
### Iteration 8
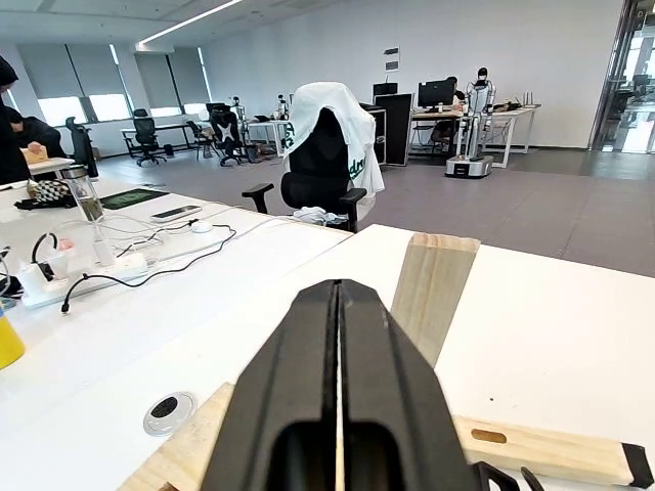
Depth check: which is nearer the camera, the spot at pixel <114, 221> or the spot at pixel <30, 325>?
spot at pixel <30, 325>

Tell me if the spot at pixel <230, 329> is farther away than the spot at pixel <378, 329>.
Yes

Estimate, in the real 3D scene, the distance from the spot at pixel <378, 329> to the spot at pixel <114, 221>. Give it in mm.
941


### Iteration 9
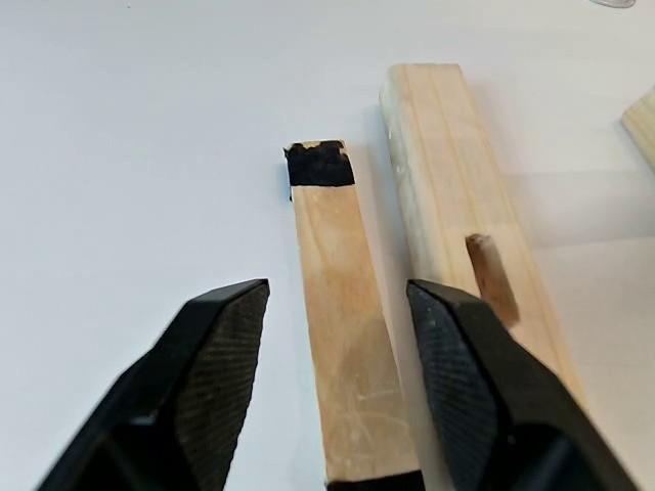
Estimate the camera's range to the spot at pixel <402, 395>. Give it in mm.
98

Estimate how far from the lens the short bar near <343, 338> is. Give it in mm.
105

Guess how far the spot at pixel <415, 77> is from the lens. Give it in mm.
154

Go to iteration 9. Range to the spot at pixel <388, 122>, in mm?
158

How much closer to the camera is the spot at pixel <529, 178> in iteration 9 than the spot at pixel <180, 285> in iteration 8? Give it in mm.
375

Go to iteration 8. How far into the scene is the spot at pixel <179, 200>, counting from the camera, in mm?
912

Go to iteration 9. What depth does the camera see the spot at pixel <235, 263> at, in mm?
124

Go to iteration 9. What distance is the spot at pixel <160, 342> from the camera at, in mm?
62

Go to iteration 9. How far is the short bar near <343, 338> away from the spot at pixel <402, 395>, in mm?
25

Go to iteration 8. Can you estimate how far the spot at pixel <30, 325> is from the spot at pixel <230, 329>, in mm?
307

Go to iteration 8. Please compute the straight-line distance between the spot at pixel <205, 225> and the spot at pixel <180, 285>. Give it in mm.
248

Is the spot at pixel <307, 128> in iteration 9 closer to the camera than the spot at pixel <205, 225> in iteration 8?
Yes

